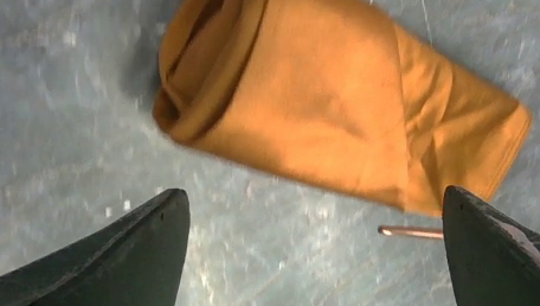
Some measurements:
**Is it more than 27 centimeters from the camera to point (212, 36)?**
nope

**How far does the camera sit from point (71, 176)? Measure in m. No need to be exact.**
0.19 meters

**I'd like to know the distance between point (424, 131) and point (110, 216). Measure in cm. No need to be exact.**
17 centimeters

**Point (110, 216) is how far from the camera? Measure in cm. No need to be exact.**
21 centimeters

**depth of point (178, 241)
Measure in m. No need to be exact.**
0.14 meters

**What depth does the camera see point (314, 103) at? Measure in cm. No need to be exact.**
21 centimeters

